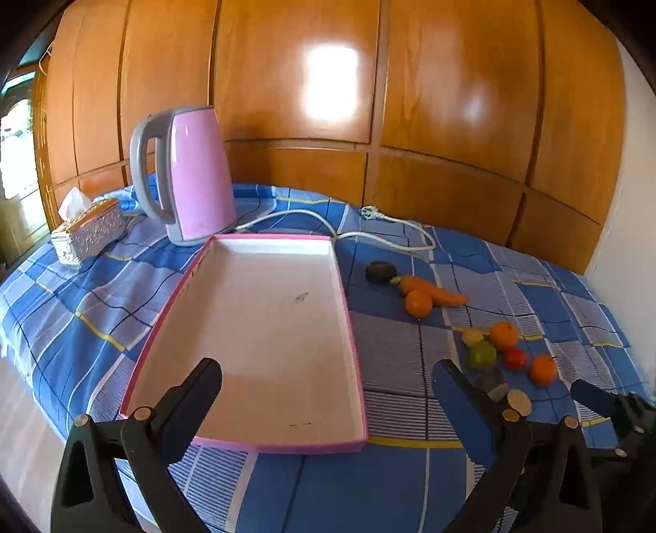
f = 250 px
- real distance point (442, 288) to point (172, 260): 425 millimetres
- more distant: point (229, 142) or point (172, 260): point (229, 142)
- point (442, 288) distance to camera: 349 millimetres
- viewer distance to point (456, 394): 82 millimetres
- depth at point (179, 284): 259 millimetres
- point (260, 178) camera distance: 543 millimetres
